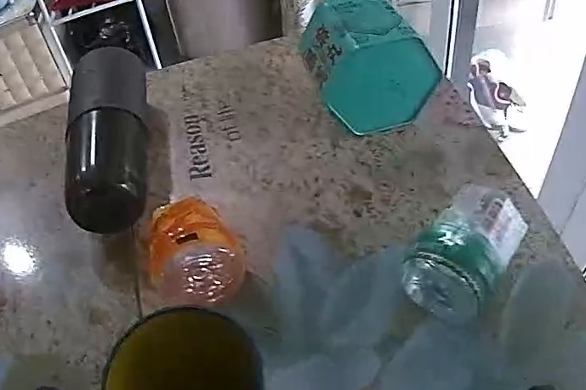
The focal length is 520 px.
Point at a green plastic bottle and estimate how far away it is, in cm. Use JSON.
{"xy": [459, 257], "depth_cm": 30.8}
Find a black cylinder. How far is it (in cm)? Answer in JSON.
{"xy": [105, 134], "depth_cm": 40.0}
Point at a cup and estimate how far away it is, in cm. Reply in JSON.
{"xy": [185, 364], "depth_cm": 26.5}
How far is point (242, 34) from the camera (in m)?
1.69
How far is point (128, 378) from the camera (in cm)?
24.0
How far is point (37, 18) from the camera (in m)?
1.45
